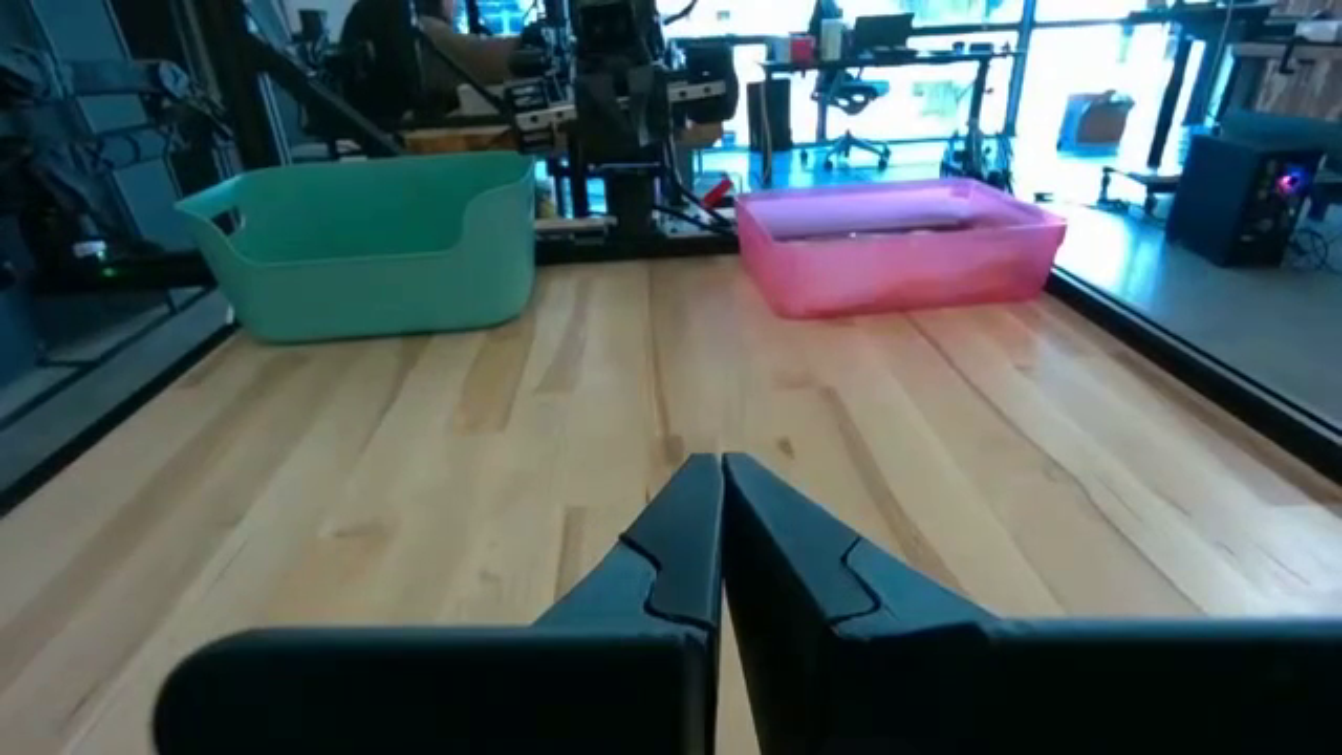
| nearest pick (the pink bin @ 869,248, the green bin @ 374,238) | pink bin |
| line length the pink bin @ 869,248 to the green bin @ 374,238 (cm) | 48.0 |
| width across the green bin @ 374,238 (cm) | 25.2 |
